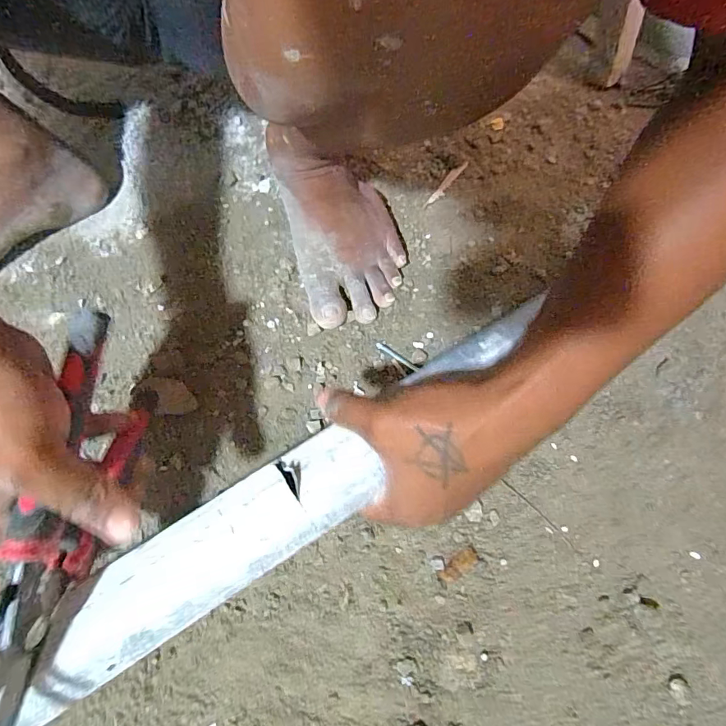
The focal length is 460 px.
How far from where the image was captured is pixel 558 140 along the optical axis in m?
0.523

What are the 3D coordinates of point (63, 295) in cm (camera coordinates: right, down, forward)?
(-27.1, -6.1, 41.4)

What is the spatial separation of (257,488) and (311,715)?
0.447ft

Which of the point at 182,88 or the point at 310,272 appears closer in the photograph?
the point at 310,272

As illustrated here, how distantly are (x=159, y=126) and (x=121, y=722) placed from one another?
1.851ft

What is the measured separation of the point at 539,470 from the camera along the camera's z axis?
0.329 metres

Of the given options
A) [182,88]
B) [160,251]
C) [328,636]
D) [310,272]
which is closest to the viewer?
[328,636]

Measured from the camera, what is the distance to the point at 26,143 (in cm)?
39.3

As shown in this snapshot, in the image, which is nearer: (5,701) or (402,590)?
(5,701)

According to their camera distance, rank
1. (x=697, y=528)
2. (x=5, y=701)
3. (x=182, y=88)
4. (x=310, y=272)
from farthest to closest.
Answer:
(x=182, y=88), (x=310, y=272), (x=697, y=528), (x=5, y=701)

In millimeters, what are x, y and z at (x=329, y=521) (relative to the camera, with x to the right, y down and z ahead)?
(-18, 88, 254)

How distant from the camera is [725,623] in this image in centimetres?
28.2

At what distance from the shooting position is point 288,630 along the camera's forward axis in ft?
0.922

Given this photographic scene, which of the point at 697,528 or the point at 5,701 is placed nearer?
the point at 5,701

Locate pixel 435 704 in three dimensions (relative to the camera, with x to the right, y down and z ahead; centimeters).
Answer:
(4.2, 19.6, 26.2)

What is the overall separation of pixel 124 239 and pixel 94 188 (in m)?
0.057

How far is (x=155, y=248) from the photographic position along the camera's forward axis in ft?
1.448

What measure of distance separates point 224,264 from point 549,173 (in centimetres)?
36.2

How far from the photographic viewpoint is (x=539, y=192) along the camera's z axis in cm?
48.7

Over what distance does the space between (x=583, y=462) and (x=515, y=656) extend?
0.138 meters

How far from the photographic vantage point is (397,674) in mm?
270

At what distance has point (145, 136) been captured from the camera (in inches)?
20.64

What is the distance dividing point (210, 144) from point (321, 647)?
0.511 meters
